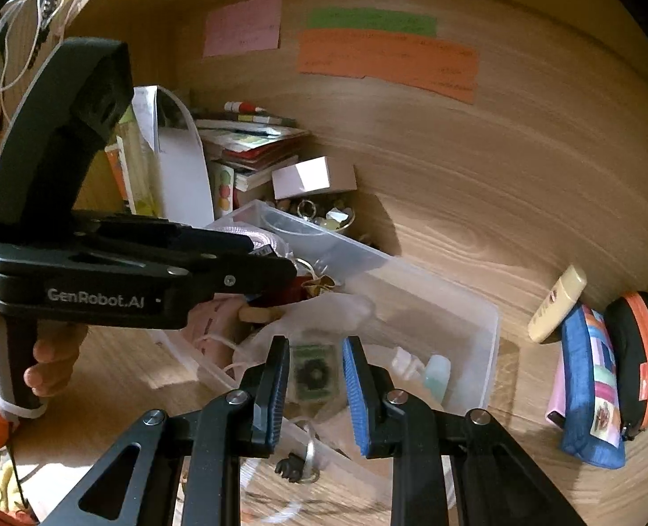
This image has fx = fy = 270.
Of the spot at pixel (115, 450) and the spot at pixel (266, 165), the lower depth value goes to the spot at pixel (115, 450).
Looking through the camera, the spot at pixel (489, 420) is about 6 cm away.
In the real scene, the spot at pixel (457, 225) and the spot at pixel (489, 420) are separated by 27 cm, point to point.
